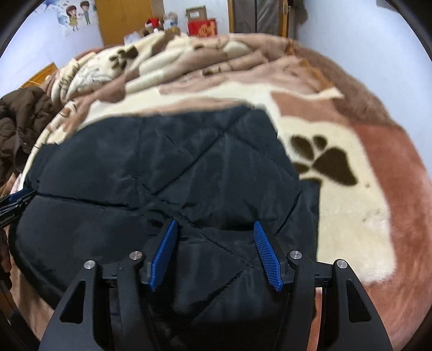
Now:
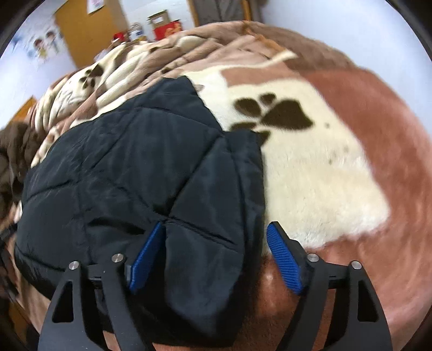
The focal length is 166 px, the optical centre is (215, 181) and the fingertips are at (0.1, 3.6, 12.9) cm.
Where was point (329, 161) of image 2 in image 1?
[363, 220]
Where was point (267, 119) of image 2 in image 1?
[319, 166]
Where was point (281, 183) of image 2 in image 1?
[326, 233]
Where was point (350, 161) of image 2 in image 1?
[378, 222]
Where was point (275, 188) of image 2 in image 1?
[321, 237]
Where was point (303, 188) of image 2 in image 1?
[342, 240]
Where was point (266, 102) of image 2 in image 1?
[318, 146]
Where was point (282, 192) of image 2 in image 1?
[326, 241]
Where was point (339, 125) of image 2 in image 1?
[376, 187]
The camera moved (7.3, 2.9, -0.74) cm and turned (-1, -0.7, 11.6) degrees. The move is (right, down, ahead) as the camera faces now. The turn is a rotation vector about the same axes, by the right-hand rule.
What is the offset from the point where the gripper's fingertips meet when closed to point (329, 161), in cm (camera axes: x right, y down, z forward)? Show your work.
In image 1: (363, 220)
Lens distortion: too large to triangulate
Estimated depth ≈ 14.7 cm
Right of the camera ≈ 12.3 cm
Down from the camera ≈ -2.1 cm
Offset = (right, down, depth) - fingertips = (12.3, -2.1, 14.7) - (0.1, 3.6, 12.9) = (12.2, -5.7, 1.8) cm
Between the fingers? no
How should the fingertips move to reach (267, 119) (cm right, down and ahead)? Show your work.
In image 1: (319, 166)
Lens distortion: too large to triangulate
Estimated depth ≈ 20.7 cm
Right of the camera ≈ 7.1 cm
Down from the camera ≈ -8.3 cm
Offset = (right, down, depth) - fingertips = (7.1, -8.3, 20.7) - (0.1, 3.6, 12.9) = (7.0, -11.9, 7.8) cm
Between the fingers? no
